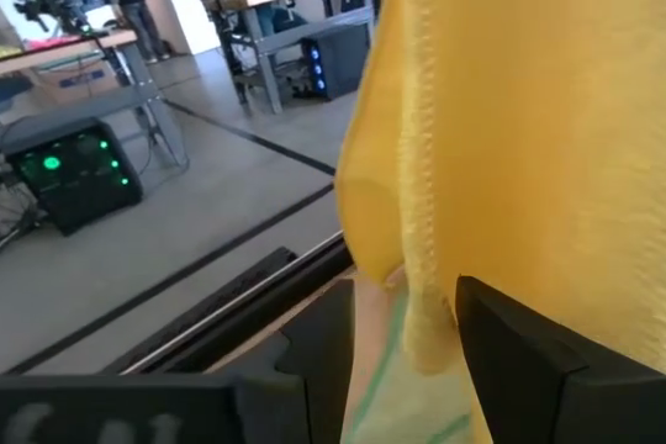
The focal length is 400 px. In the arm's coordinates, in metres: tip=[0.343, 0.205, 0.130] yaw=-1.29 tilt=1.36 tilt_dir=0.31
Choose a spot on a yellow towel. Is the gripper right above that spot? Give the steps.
Yellow towel: at (537, 158)
Where the gripper would land: (409, 361)
Error right in the picture ~ 0.041 m
Error up in the picture ~ 0.023 m
Picture right, in the arm's axes = (cos(yaw), sin(yaw)) = (cos(-1.29), sin(-1.29)) = (0.277, -0.961)
Picture up, in the arm's axes = (-sin(yaw), cos(yaw)) = (0.961, 0.277)
Move = error right * picture right + error up * picture up = 0.041 * (0.277, -0.961) + 0.023 * (0.961, 0.277) = (0.033, -0.033) m
New position = tip + move = (0.343, 0.205) + (0.033, -0.033) = (0.376, 0.172) m
Length of the move = sqrt(0.033**2 + (-0.033)**2) = 0.047 m
Lined up (within 0.02 m)? 0.047 >= 0.02, so no
